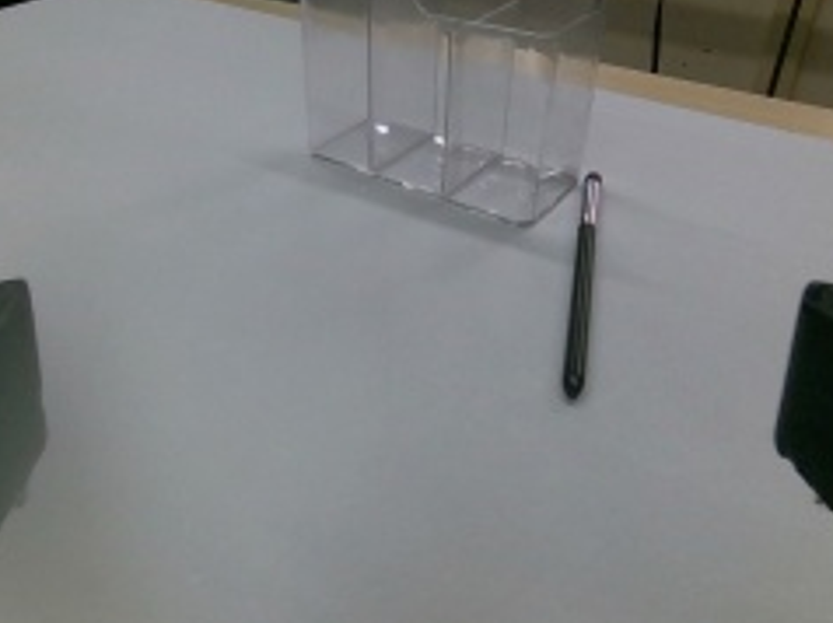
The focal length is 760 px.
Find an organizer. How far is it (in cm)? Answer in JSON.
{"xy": [449, 26], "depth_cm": 30.3}
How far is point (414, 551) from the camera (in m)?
0.202
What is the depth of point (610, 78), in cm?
53.0
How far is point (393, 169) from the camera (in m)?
0.360
